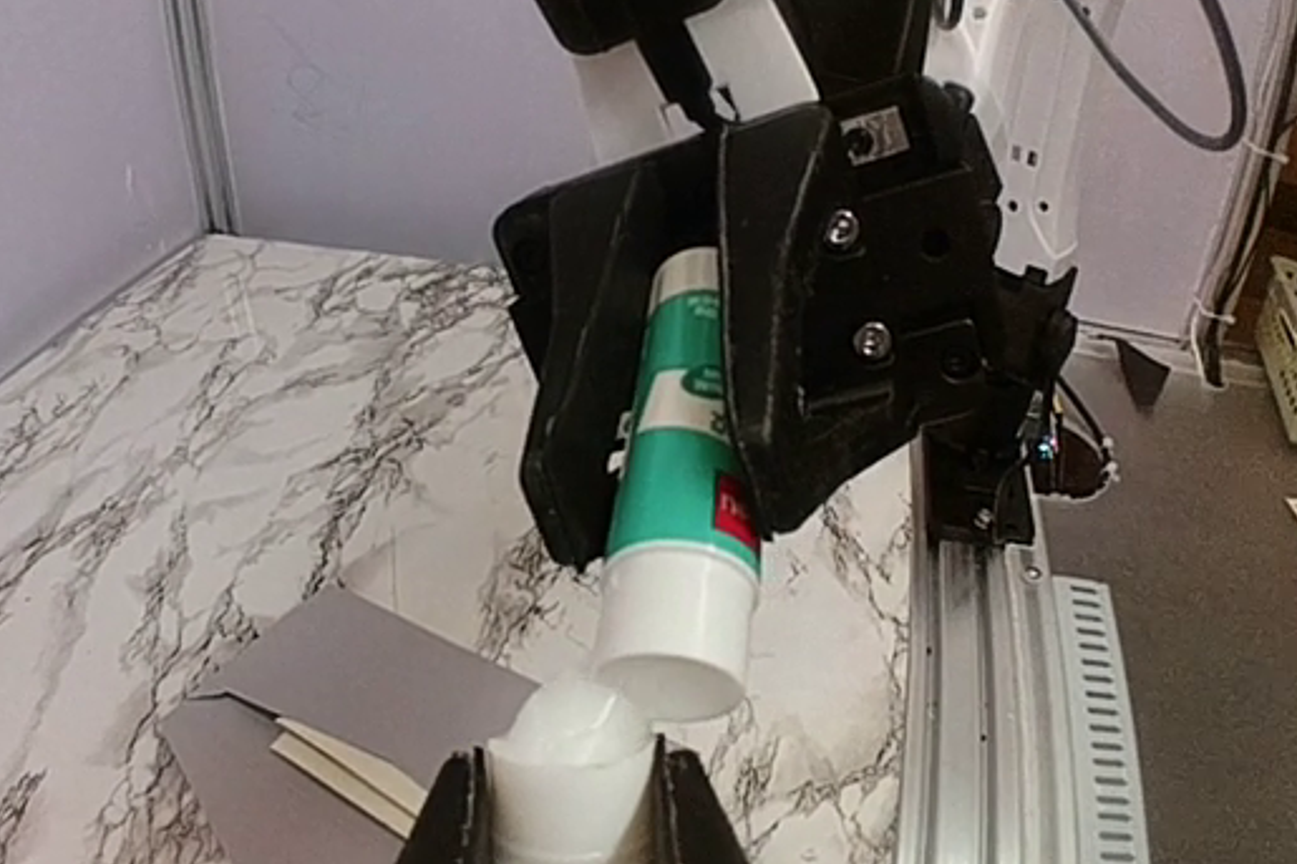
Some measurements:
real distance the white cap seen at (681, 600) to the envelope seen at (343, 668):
35 cm
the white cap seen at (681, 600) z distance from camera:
9 cm
